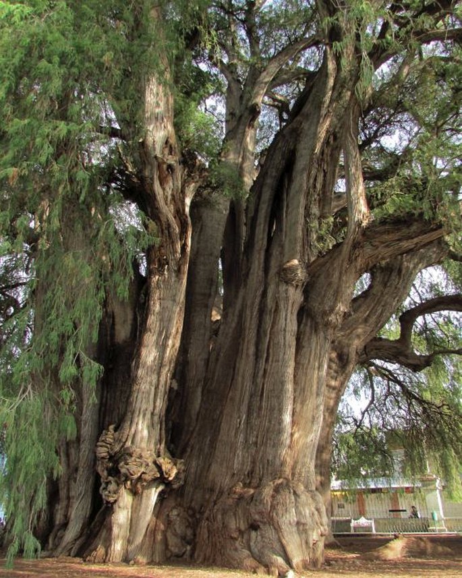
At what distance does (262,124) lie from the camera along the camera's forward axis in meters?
11.4

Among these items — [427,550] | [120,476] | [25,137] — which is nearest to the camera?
[25,137]

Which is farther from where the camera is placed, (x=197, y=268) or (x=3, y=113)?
(x=197, y=268)

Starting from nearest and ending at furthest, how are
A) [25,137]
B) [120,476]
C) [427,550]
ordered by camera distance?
[25,137]
[120,476]
[427,550]

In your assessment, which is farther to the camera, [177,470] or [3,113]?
[177,470]

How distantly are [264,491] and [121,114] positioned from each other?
4.50 m

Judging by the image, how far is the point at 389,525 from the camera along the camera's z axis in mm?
13227

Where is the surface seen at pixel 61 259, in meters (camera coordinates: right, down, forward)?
(-1.75, -0.31, 5.40)

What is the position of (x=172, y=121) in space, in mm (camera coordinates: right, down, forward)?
(-721, -2065, 6434)

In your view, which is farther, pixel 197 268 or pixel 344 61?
pixel 197 268

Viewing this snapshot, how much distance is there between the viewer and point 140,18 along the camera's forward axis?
6.36 meters

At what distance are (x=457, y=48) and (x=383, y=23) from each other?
1336 millimetres

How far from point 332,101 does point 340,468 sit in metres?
8.36

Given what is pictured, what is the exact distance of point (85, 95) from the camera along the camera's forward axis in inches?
219

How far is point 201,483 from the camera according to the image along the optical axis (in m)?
6.45

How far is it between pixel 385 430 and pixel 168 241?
7.56 meters

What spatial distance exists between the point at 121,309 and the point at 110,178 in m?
1.99

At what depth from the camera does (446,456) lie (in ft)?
35.2

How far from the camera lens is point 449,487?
38.1ft

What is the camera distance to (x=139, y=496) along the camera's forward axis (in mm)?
5965

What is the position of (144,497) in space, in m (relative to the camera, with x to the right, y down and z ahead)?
(-0.98, 2.38, 5.97)

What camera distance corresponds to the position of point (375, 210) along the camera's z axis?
22.8 feet

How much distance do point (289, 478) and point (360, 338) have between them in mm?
2776
